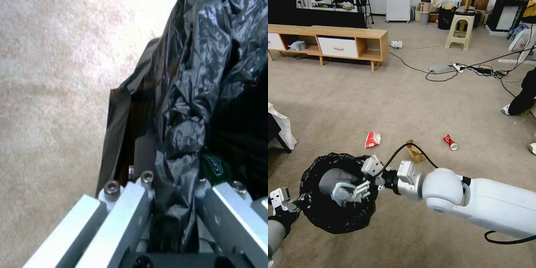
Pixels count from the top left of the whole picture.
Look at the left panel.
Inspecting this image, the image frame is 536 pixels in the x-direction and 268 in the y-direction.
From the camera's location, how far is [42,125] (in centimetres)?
47.4

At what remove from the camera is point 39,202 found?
16.30 inches

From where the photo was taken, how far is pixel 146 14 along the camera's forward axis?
0.84 m

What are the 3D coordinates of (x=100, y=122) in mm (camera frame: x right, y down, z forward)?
(-98, -25, 544)

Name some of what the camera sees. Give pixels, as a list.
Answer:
- black bag (182, 148)

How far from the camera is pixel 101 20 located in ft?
2.29

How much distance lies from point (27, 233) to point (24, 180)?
0.09m

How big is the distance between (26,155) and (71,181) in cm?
11.0

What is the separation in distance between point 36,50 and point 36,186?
0.992ft

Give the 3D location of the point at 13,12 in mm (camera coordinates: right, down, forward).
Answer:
(-356, -269, 555)

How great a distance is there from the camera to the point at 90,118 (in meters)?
0.54

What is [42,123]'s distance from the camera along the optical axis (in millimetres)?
476

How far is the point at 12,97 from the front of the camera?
0.47 meters

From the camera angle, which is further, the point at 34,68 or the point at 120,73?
the point at 120,73

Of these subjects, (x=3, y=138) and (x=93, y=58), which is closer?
(x=3, y=138)

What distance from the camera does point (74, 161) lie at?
0.48m

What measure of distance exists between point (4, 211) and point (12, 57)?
302 millimetres

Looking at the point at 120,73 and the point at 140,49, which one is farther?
the point at 140,49
